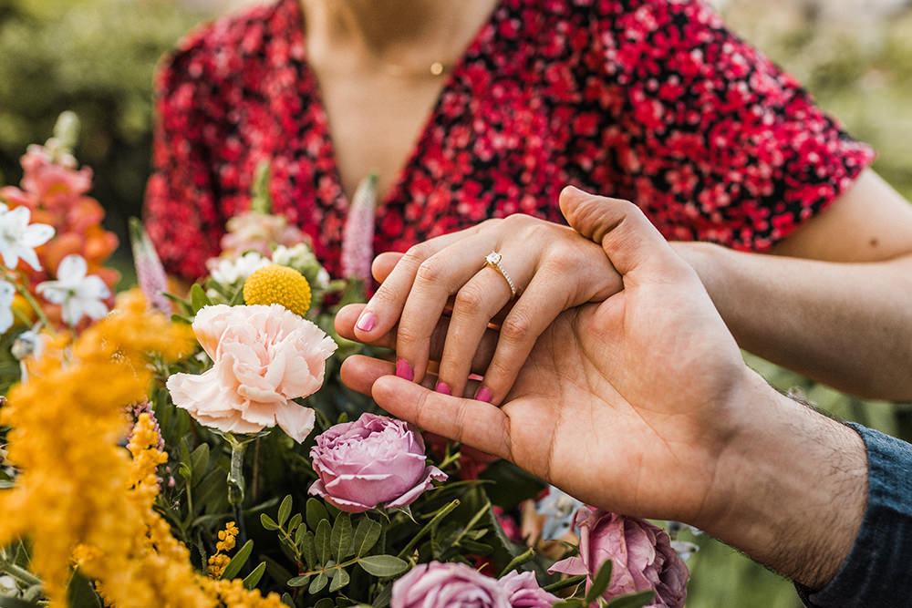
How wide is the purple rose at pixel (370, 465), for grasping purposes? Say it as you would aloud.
Five centimetres

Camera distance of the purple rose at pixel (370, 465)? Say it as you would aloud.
Thirty-one centimetres

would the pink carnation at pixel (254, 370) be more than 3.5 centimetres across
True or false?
True

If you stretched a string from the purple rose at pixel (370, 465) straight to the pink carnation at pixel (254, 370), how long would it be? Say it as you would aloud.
Five centimetres

